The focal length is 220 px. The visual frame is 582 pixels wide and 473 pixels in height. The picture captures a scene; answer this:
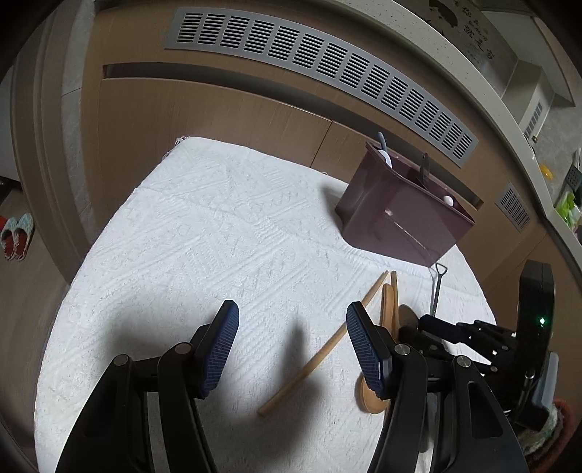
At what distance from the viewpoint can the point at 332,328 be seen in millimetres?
174

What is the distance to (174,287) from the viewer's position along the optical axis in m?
0.147

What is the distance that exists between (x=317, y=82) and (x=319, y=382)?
36.2cm

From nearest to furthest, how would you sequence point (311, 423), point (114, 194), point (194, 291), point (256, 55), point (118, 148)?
point (311, 423) → point (194, 291) → point (256, 55) → point (118, 148) → point (114, 194)

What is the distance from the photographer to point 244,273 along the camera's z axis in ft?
0.592

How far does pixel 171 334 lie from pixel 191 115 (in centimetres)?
32.9

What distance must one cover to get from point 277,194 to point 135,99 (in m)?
0.314

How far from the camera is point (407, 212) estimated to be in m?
0.221

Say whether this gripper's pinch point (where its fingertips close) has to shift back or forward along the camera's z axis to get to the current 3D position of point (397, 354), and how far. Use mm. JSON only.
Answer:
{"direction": "back", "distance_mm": 59}

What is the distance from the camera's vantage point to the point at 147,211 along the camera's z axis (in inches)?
7.12

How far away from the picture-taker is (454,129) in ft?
0.953

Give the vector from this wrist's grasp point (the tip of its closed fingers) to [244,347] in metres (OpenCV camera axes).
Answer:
(-0.031, 0.034, 0.009)

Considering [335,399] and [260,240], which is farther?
[260,240]

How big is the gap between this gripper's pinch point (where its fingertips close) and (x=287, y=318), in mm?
42

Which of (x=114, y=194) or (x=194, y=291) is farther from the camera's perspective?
(x=114, y=194)

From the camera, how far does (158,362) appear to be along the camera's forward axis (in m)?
0.064

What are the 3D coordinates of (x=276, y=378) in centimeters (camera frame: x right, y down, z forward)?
(-1.0, 8.9, 13.1)

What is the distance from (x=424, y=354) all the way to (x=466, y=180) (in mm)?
426

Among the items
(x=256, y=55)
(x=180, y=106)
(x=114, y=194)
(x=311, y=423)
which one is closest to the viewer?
(x=311, y=423)

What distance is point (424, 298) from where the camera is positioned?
0.247m

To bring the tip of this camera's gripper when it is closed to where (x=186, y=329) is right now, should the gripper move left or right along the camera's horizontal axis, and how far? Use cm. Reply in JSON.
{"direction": "left", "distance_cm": 7.0}

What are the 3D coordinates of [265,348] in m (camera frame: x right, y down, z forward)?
(-0.018, 0.071, 0.144)

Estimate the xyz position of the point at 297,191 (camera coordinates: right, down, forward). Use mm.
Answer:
(8, -74, 297)

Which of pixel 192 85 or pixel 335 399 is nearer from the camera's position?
pixel 335 399

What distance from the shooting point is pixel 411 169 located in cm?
25.9

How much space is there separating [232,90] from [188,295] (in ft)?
0.978

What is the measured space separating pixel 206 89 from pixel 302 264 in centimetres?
30.0
